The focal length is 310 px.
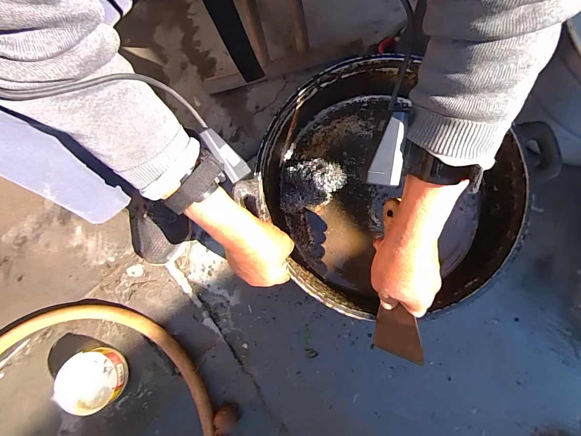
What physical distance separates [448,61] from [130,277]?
644mm

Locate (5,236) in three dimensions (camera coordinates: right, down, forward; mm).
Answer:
(-597, 40, 656)

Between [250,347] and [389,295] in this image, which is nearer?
[389,295]

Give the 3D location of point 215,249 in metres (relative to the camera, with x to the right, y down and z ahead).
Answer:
(-0.154, 0.064, 0.643)

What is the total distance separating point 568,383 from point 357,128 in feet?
2.00

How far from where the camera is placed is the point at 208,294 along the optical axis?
0.63m

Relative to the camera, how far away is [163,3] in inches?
27.85

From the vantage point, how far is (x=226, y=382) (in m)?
0.60

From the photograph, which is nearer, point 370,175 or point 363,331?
point 370,175

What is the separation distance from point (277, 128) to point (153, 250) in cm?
32.9

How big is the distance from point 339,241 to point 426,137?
0.27m

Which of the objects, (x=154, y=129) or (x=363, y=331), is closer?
(x=154, y=129)

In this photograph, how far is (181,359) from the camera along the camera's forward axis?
23.17 inches

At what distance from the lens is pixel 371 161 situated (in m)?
0.30

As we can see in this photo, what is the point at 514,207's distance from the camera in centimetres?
45.1

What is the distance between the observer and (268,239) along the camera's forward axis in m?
0.39

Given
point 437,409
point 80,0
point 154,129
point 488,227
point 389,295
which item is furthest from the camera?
point 437,409

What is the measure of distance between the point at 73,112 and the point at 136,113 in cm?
4.8

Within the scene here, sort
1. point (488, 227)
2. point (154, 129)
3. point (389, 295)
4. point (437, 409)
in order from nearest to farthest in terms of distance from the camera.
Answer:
point (154, 129), point (389, 295), point (488, 227), point (437, 409)

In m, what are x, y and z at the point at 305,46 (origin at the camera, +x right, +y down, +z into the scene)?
(0.031, -0.357, 0.654)

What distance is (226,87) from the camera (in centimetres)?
69.1

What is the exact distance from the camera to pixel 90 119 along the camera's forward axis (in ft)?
0.87

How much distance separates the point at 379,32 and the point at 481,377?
74.3 cm
